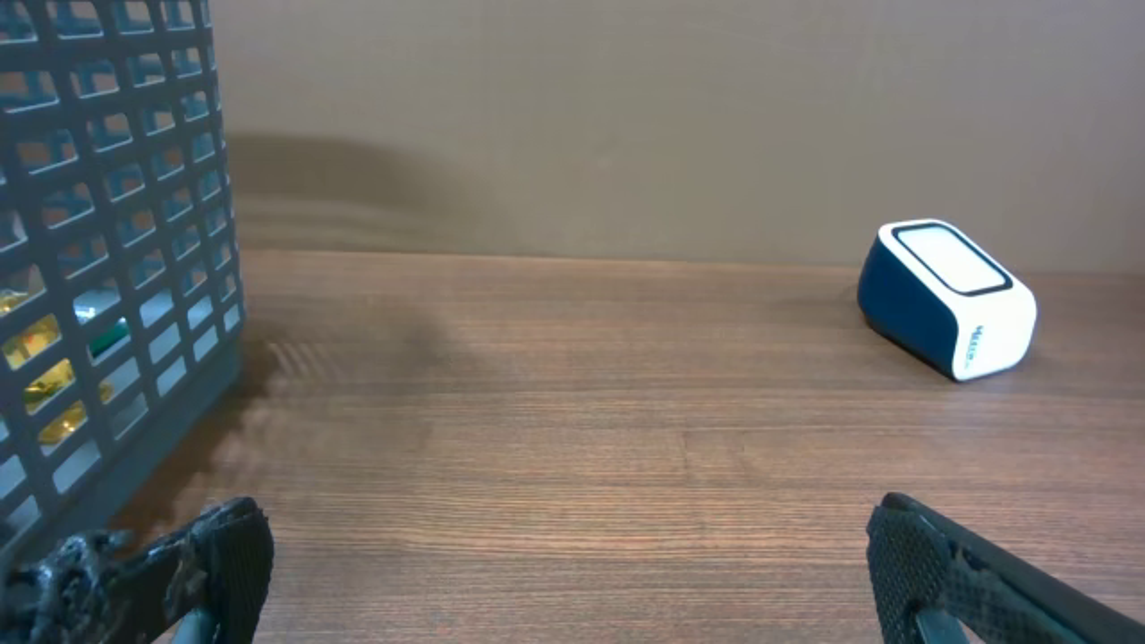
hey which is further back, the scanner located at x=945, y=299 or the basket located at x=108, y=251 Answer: the scanner
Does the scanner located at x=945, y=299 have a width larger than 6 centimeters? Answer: yes
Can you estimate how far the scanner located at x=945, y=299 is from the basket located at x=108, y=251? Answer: 51.5 centimeters
